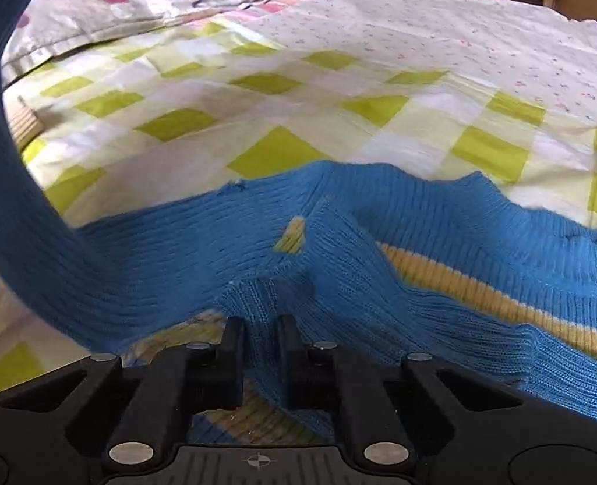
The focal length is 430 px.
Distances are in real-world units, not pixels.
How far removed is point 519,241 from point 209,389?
0.197 meters

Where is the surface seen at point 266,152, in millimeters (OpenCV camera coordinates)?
(-22, -63, 297)

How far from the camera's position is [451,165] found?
296 millimetres

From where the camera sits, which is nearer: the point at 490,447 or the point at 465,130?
the point at 490,447

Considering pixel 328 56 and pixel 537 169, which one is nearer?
pixel 537 169

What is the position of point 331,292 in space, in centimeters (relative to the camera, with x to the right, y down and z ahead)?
(1.2, 1.8, 15.8)

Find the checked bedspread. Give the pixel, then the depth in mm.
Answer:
(260,110), 351 mm

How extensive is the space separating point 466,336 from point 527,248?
4.02 inches

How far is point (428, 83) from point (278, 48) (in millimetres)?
225

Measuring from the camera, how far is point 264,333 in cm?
13.9

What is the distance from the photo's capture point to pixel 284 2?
2.483ft

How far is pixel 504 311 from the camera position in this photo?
0.640 feet

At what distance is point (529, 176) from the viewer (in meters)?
0.290

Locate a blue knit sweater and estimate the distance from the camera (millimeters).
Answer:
(522, 297), 201 millimeters

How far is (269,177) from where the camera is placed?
265 mm

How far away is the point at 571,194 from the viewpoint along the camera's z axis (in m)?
0.269

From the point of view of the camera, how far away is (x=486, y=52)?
53.0 centimetres

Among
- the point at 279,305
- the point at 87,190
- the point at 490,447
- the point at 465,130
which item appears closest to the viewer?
the point at 490,447

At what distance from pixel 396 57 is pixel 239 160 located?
1.084 feet
